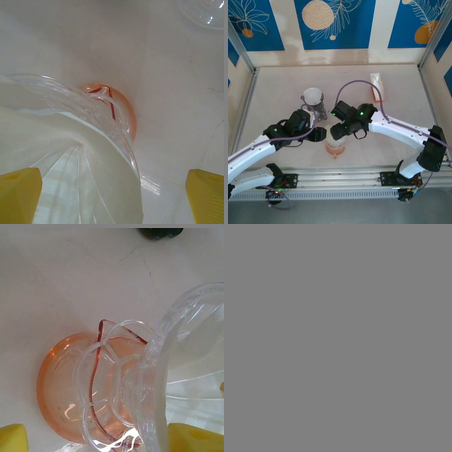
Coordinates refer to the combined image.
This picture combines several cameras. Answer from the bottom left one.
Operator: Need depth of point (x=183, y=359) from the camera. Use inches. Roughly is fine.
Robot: 6 inches
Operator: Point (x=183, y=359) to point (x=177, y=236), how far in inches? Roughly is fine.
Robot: 10 inches
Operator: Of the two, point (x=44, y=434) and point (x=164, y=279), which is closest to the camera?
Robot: Point (x=44, y=434)
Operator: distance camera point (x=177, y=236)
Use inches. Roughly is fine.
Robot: 14 inches
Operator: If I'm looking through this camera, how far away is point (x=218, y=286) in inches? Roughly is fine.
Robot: 15 inches
